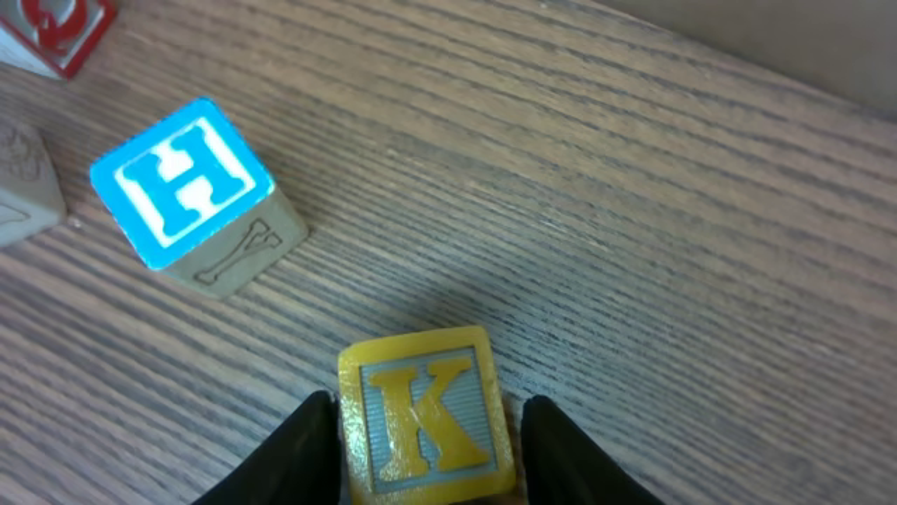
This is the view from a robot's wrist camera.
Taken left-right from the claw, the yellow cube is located 0.3 cm left.
